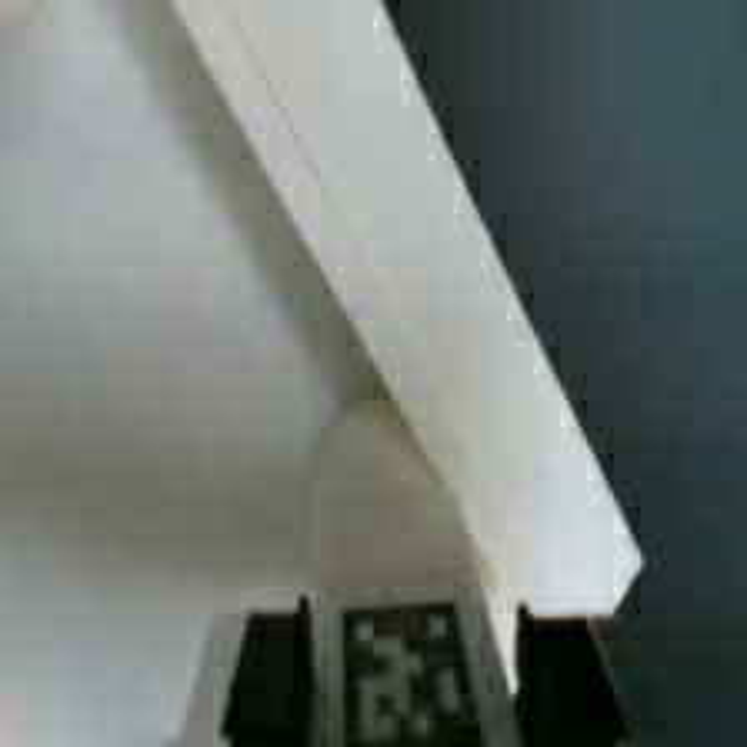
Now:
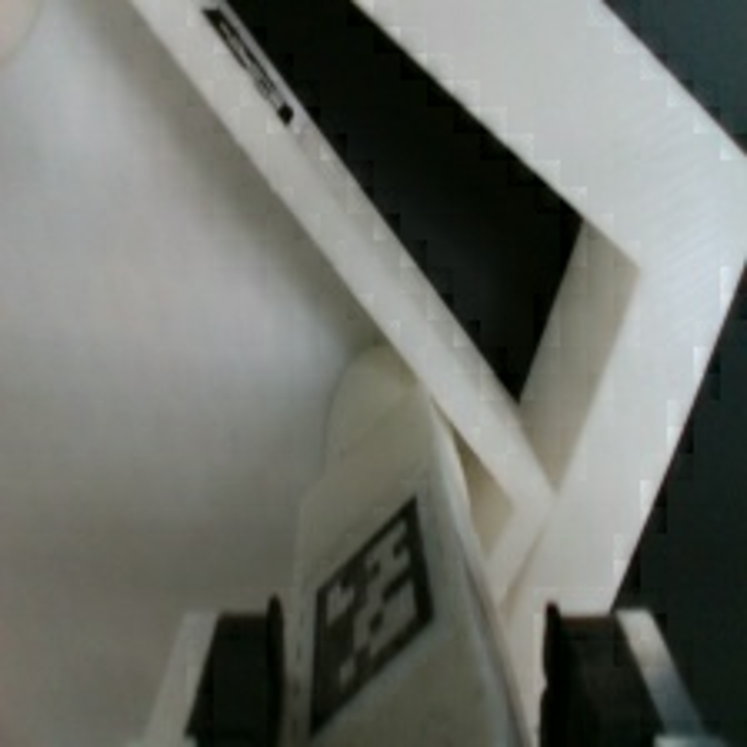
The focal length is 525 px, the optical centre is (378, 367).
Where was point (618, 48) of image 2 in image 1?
[551, 395]
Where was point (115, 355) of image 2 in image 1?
[29, 362]
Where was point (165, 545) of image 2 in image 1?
[43, 571]
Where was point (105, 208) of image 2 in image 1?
[51, 218]
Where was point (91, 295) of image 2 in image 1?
[17, 291]
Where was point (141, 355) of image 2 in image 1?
[59, 377]
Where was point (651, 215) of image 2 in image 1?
[552, 536]
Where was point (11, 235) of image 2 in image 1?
out of view
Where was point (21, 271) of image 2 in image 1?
out of view
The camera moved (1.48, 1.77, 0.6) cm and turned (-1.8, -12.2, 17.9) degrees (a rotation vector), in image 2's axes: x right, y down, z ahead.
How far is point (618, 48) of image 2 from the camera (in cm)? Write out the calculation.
Same point in image 1: (551, 395)
Lens distortion: small, but non-square pixels can throw off triangulation
Depth by eye: about 9.7 cm
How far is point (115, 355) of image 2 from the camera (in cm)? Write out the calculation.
Same point in image 1: (29, 362)
Lens distortion: small
With the camera's turn undone = (29, 362) rotated by (1.8, 12.2, -17.9) degrees = (182, 427)
Disparity in y = 427 - 355 = 72 px
Pixels from centre = 427 - 367 = 60 px
Depth = (focal length * move down - pixels from centre * move ahead) / disparity = (525 * 1.77 - 60 * 0.6) / 72 = (929.25 - 36) / 72 = 893.25 / 72 = 12.4 cm
